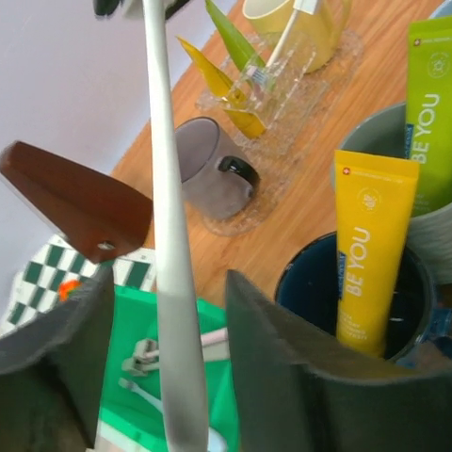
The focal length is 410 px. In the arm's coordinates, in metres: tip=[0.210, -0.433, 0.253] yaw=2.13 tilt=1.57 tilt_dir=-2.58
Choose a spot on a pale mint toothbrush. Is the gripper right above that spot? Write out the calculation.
Pale mint toothbrush: pixel (132, 386)
Spot straight below the gripper: (377, 412)
Error right in the image ≈ -0.231 m
Error up in the image ≈ 0.060 m
Image right, in the arm's axes = (cos(yaw), sin(yaw)) = (cos(2.13), sin(2.13)) = (-0.531, 0.848)
Image up, in the arm's axes = (-sin(yaw), cos(yaw)) = (-0.848, -0.531)
Move = error right × image right + error up × image up = -0.231 × (-0.531, 0.848) + 0.060 × (-0.848, -0.531) = (0.072, -0.228) m
Target = tip + move = (0.210, -0.433) + (0.072, -0.228) = (0.282, -0.661) m
Distance to move = √(0.072² + (-0.228)²) = 0.239 m
Lined up (within 0.02 m)? 0.239 ≥ 0.02, so no
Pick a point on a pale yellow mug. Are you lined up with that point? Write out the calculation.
Pale yellow mug: pixel (309, 28)
Spot straight below the gripper: (377, 412)
Error right in the image ≈ 0.066 m (as if seen from straight overhead; perspective puts the point's pixel left of the landing spot)
Error up in the image ≈ 0.330 m
Image right, in the arm's axes = (cos(yaw), sin(yaw)) = (cos(2.13), sin(2.13)) = (-0.531, 0.848)
Image up, in the arm's axes = (-sin(yaw), cos(yaw)) = (-0.848, -0.531)
Move = error right × image right + error up × image up = 0.066 × (-0.531, 0.848) + 0.330 × (-0.848, -0.531) = (-0.315, -0.119) m
Target = tip + move = (0.210, -0.433) + (-0.315, -0.119) = (-0.105, -0.552) m
Distance to move = √((-0.315)² + (-0.119)²) = 0.337 m
Lined up (within 0.02 m)? 0.337 ≥ 0.02, so no
